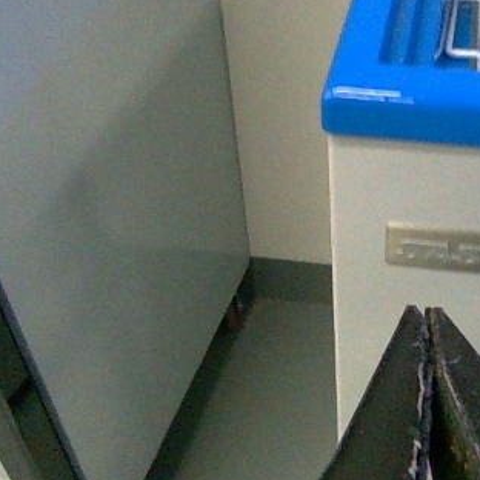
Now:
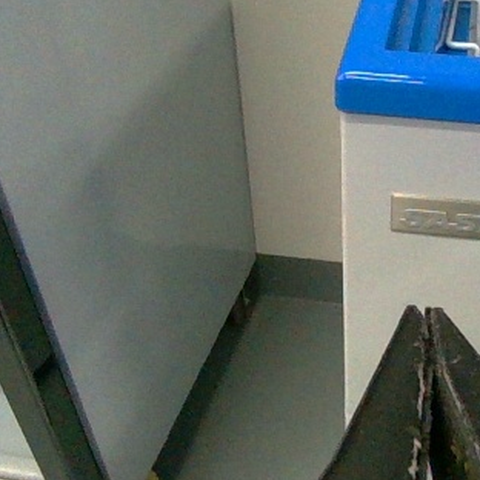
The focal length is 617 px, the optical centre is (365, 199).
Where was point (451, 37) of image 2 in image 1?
[451, 43]
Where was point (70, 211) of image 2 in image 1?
[46, 225]
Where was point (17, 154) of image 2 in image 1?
out of view
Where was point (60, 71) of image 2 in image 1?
[32, 76]
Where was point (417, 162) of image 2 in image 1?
[414, 189]
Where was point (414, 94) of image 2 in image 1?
[410, 114]
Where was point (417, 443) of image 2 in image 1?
on the gripper
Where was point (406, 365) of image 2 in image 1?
on the gripper
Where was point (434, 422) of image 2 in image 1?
on the gripper
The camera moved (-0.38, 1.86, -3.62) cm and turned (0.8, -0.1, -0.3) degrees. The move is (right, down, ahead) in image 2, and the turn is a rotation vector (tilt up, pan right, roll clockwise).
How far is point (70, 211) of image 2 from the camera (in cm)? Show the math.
Same point in image 1: (46, 225)
Lens distortion: small
With the camera's turn undone = (46, 225) rotated by (-0.8, 0.1, 0.3) degrees = (47, 232)
Shift in x = 47 - 70 = -23 px
Pixels from centre = 47 - 365 = -318 px
Depth = (focal length * move right - pixels from centre * move ahead) / shift = (617 * (-0.38) - (-318) * (-3.62)) / (-23) = (-234.46 - 1151.16) / (-23) = -1385.62 / (-23) = 60.2 cm
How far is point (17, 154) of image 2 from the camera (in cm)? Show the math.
Same point in image 1: out of view, so can't triangulate
Depth by eye ~ 52.9 cm
